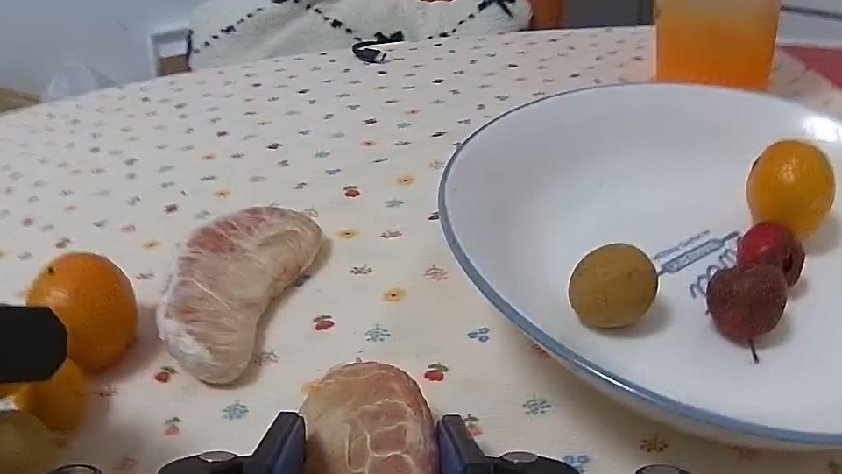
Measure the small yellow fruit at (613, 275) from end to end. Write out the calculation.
Physical size ~ 2.5 cm
Edge pixels: (613, 244), (613, 328)
Size in the image = 328 - 244 = 84 px
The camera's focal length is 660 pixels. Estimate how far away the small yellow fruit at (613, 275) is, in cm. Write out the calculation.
Distance = focal length * physical size / size in the image = 660 * 2.5 / 84 = 19.6 cm
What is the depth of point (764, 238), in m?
0.190
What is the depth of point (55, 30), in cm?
160.6
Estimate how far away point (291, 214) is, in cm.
26.0
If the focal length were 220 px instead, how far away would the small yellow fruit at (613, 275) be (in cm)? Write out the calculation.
Distance = focal length * physical size / size in the image = 220 * 2.5 / 84 = 6.5 cm
